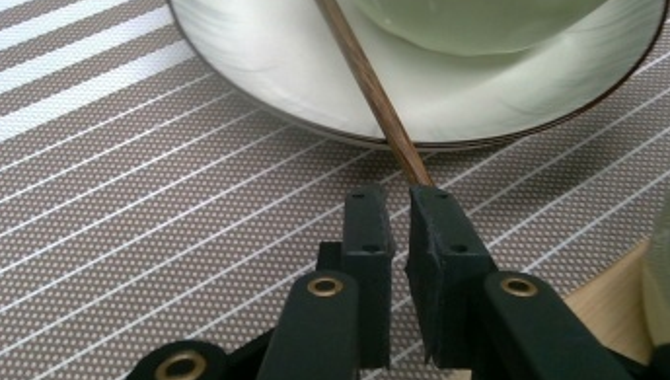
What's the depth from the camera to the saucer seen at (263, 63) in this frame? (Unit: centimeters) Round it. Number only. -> 16
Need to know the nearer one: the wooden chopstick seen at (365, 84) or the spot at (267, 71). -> wooden chopstick seen at (365, 84)
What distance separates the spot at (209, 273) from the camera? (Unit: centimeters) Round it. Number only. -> 14
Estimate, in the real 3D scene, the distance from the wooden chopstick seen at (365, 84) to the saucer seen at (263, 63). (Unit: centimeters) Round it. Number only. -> 6
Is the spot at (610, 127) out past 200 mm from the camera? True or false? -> false
